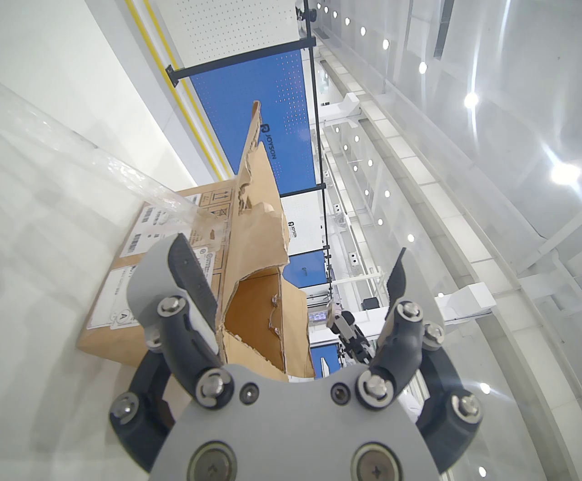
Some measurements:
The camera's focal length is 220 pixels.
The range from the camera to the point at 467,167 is 4.957 meters.
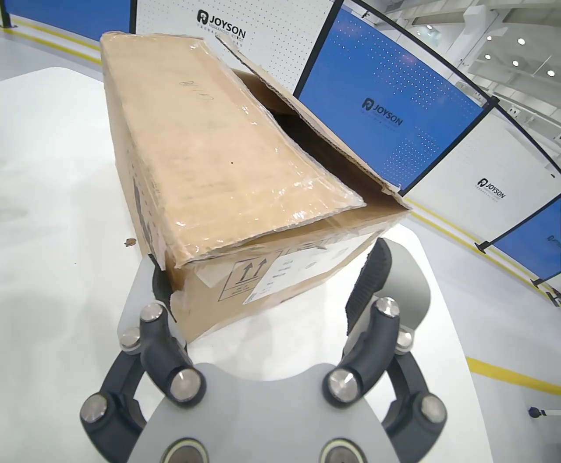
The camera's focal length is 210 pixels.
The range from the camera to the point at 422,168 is 2.116 meters.
